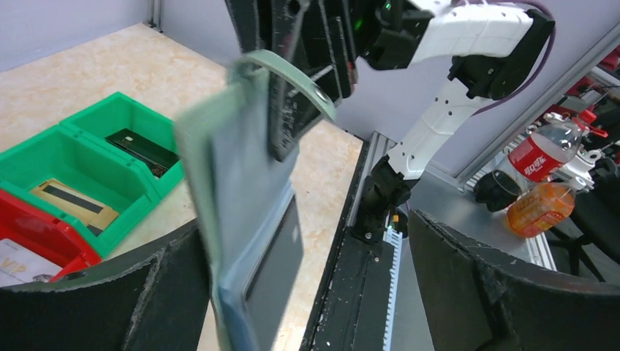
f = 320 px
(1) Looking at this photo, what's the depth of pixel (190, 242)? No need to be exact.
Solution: 109 mm
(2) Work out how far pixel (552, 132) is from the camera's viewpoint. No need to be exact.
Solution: 762 mm
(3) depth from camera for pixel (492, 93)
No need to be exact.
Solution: 459 mm
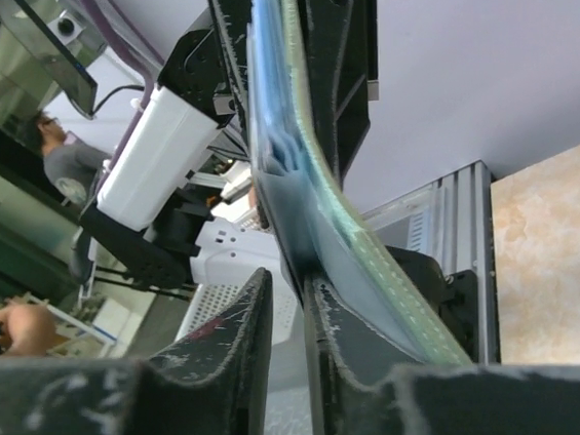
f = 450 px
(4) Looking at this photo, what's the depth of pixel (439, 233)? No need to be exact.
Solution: 661 mm
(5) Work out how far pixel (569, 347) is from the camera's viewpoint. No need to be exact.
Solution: 423 mm
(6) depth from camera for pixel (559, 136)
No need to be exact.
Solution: 622 mm
